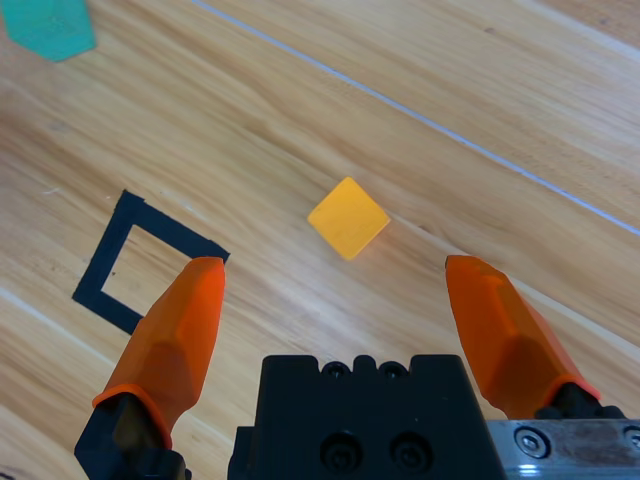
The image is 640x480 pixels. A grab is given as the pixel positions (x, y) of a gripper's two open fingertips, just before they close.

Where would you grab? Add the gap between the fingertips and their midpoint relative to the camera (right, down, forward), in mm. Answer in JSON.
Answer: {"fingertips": [[321, 250], [382, 189]], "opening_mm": 60, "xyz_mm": [22, -20, 275]}

